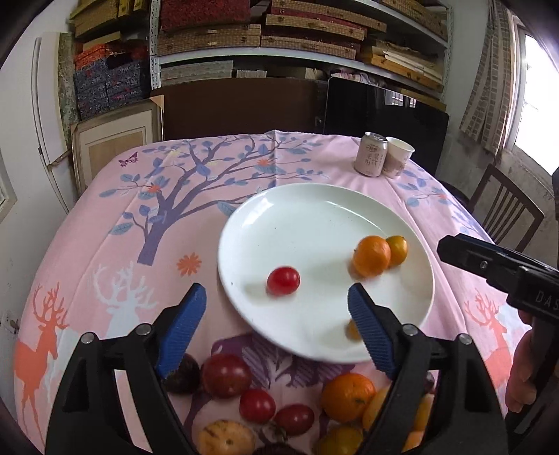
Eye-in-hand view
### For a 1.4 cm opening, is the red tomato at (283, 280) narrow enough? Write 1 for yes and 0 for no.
0

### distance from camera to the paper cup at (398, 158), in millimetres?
406 mm

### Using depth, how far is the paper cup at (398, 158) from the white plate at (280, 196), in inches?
12.1 in

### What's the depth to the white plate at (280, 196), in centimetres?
30.3 cm

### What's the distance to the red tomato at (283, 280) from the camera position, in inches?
7.9 in

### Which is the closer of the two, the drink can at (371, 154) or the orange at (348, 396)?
the orange

